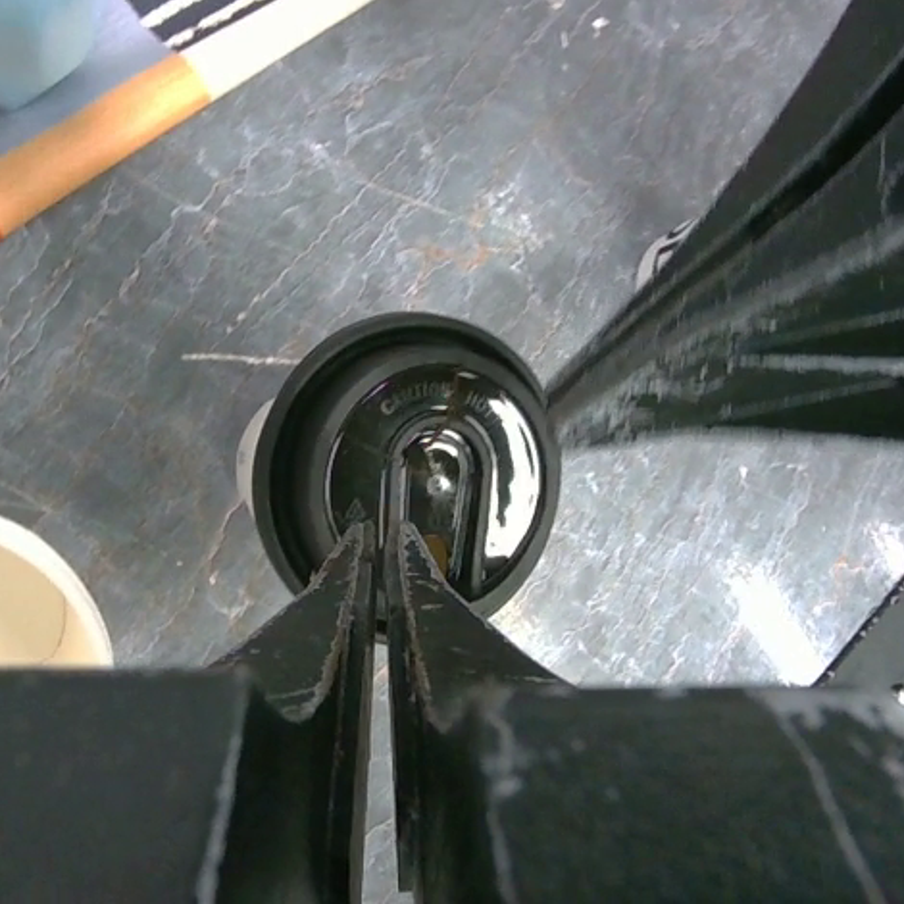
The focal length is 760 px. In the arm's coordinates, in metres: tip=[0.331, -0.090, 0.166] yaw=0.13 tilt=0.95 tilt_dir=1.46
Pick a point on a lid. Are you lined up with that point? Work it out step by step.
Lid: at (406, 452)
Where the gripper would land if it went straight down: (255, 505)
Error right in the picture ≈ 0.019 m
Error up in the picture ≈ 0.018 m
Picture right, in the arm's axes = (cos(yaw), sin(yaw)) = (cos(0.13), sin(0.13)) = (0.992, 0.130)
Picture up, in the arm's axes = (-sin(yaw), cos(yaw)) = (-0.130, 0.992)
Move = error right × picture right + error up × picture up = 0.019 × (0.992, 0.130) + 0.018 × (-0.130, 0.992) = (0.017, 0.020) m
Goal = tip + move = (0.331, -0.090) + (0.017, 0.020) = (0.348, -0.070) m
Distance to move = √(0.017² + 0.020²) = 0.026 m
Lined up (within 0.02 m)? 0.026 ≥ 0.02, so no
